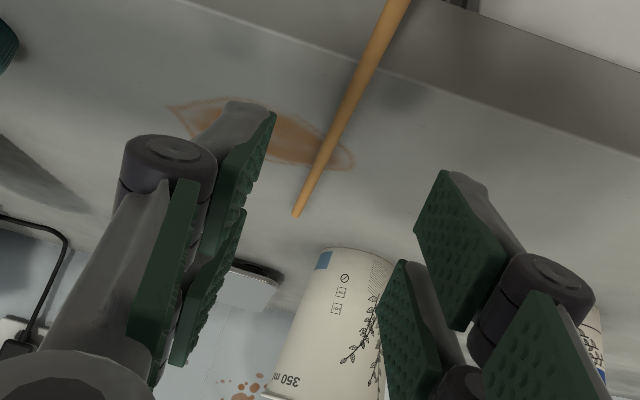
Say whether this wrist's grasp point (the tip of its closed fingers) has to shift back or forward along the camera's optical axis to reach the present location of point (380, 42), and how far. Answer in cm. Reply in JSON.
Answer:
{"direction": "forward", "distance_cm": 2.0}

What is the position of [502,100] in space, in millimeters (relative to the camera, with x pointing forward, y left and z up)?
(175, -64, 35)

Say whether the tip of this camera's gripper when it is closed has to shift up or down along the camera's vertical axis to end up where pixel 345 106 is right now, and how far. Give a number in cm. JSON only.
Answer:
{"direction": "up", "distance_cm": 4.7}

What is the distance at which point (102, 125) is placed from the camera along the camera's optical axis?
0.273 m

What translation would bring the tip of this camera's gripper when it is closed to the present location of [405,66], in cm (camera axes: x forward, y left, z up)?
(4.4, -2.7, 5.9)

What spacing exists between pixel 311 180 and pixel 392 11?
127mm

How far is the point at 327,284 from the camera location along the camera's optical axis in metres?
0.350

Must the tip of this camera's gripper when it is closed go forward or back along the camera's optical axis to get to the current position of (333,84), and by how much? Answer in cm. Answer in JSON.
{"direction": "forward", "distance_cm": 5.5}

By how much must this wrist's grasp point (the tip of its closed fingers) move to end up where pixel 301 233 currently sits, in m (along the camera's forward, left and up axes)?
(0.231, 0.016, -0.012)

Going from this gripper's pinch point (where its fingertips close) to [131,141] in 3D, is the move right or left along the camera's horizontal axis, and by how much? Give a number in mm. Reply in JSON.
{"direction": "left", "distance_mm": 34}

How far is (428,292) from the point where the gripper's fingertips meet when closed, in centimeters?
3.0

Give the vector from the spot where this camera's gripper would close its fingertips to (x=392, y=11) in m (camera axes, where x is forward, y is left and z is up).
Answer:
(0.008, -0.018, 0.064)

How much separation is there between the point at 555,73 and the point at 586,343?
213 millimetres

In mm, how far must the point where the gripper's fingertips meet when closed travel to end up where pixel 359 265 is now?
228

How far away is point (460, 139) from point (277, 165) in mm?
102

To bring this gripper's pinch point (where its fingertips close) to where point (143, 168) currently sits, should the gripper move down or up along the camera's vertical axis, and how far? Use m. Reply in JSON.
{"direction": "up", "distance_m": 0.017}

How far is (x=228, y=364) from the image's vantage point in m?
0.680

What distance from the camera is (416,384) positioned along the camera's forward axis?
11.0 cm

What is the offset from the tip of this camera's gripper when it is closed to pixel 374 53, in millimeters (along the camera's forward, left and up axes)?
(25, -15, 58)

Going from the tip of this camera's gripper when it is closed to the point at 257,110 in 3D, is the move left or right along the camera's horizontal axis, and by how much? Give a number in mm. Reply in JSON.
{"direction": "left", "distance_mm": 18}
